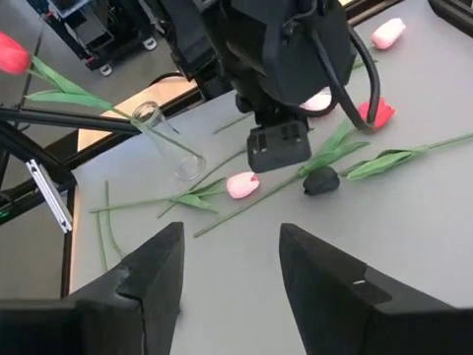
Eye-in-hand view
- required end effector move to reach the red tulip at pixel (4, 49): Left 217 mm / up 66 mm / forward 256 mm.
